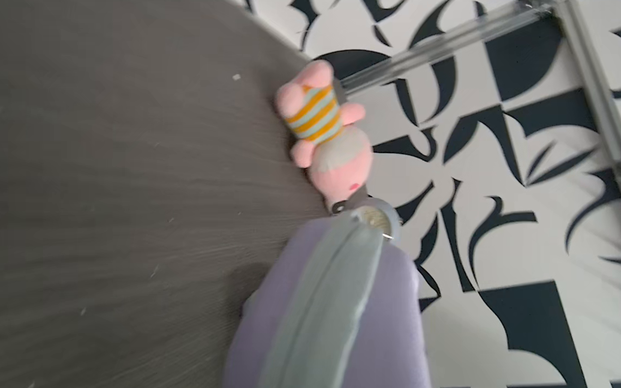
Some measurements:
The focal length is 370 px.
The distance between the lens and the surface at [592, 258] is 0.645 m.
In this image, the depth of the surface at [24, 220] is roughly 0.217 m.
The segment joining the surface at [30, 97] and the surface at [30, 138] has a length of 0.027 m.
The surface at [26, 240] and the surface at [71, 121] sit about 0.083 m from each other.
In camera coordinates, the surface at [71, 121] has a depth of 0.256 m.
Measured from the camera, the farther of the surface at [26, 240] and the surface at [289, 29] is the surface at [289, 29].
